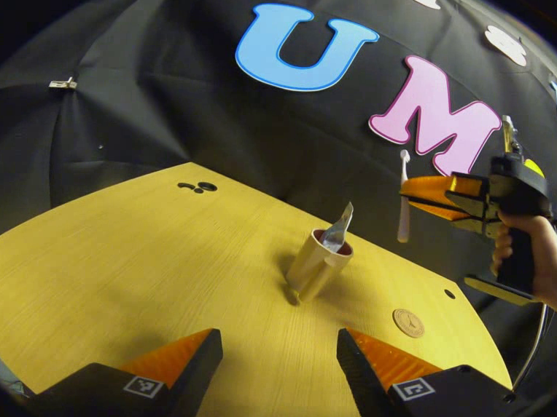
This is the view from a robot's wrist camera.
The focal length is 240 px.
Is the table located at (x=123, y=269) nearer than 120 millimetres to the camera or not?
No
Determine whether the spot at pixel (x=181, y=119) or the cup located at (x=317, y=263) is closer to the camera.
The cup located at (x=317, y=263) is closer to the camera.
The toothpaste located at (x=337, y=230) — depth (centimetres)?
I'd say 32.0 centimetres.
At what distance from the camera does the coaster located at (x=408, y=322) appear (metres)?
About 0.355 metres from the camera.
